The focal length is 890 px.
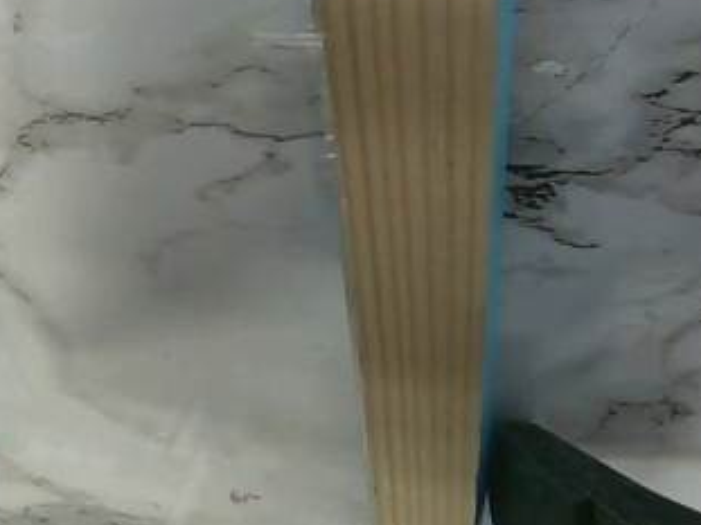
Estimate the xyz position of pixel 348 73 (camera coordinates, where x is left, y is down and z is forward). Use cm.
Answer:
(0.0, -1.9, 9.0)

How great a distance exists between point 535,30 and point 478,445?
0.177 feet

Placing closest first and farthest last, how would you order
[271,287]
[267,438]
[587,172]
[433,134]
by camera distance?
[433,134]
[587,172]
[271,287]
[267,438]

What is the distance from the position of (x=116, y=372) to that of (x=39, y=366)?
16 mm

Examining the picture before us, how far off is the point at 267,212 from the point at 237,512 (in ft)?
0.28

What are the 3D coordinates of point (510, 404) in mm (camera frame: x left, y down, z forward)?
(-26, 23, 145)

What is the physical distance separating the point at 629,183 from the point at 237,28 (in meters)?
0.05

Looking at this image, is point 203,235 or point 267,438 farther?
point 267,438

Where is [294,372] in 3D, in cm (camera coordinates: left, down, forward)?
(1.0, 1.9, 15.0)

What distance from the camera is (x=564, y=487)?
0.11 metres

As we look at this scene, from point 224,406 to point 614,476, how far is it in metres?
0.07

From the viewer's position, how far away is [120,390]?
164mm

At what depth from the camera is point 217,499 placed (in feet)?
0.60

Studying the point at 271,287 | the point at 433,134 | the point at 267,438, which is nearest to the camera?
the point at 433,134

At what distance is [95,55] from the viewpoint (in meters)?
0.12

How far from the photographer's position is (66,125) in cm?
12.3

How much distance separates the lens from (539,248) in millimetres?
122

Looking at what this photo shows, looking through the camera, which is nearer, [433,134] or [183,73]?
[433,134]

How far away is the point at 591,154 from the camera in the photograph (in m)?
0.11

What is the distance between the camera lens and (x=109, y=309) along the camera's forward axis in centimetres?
14.8

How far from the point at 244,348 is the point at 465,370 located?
0.05m

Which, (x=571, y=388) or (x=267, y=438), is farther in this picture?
(x=267, y=438)

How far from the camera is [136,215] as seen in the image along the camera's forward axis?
0.13 m
